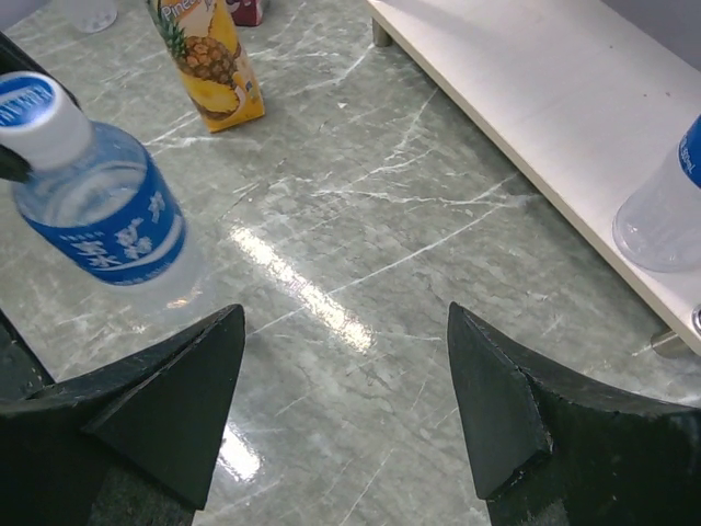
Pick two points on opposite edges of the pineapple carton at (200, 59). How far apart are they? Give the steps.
Actual size ≈ 6.6 cm
Edges: (179, 68), (239, 43)
Apparent size = √((239 - 179)² + (68 - 43)²) = 65 px
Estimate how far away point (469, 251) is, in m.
0.419
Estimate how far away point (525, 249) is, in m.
0.414
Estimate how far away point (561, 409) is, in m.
0.063
